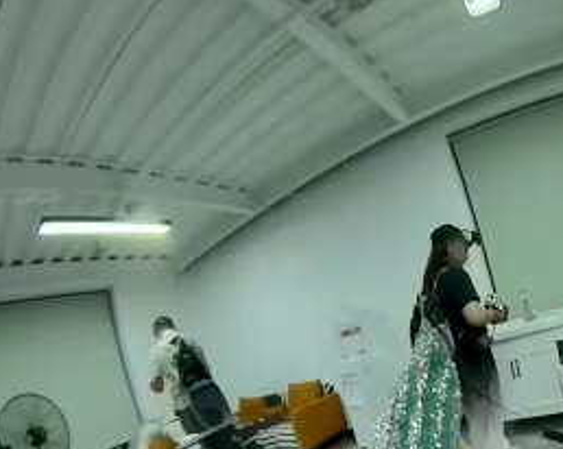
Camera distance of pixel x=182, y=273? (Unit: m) It's 5.16 m away.
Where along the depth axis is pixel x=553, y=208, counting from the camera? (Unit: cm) I'd estimate 214 cm.
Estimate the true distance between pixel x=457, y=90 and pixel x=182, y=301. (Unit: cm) About 435 cm apart.
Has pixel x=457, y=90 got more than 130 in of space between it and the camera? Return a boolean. false
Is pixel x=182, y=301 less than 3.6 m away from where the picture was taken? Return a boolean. false
